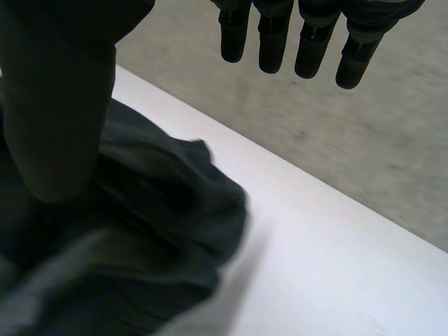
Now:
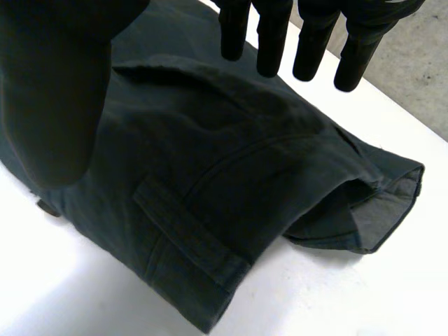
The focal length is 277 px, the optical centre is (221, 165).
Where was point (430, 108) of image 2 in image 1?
[315, 161]
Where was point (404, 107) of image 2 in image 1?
[294, 162]
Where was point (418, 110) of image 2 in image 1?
[307, 164]
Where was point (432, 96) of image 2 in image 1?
[314, 150]
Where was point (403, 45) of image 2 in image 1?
[278, 108]
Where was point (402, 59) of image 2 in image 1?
[281, 120]
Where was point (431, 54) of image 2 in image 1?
[302, 113]
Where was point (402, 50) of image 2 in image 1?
[278, 112]
